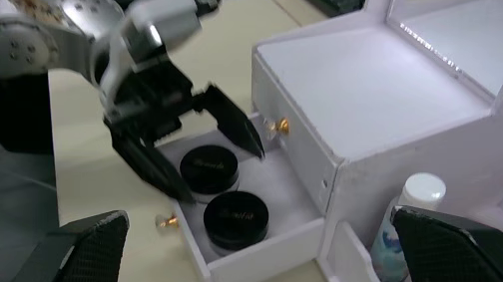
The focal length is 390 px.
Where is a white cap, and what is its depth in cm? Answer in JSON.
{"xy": [424, 188], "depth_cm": 22.3}
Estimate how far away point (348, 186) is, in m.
0.251
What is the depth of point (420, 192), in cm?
22.3
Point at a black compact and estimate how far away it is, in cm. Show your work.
Location: (236, 216)
Edges: (207, 231), (266, 207)
Size in the image = sqrt((266 - 207)^2 + (231 - 207)^2) = 64 px
Real size ≈ 4.9 cm
Distance from the camera = focal length * real size / size in the image = 390 * 4.9 / 64 = 29.9 cm
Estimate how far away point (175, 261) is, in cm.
32.7
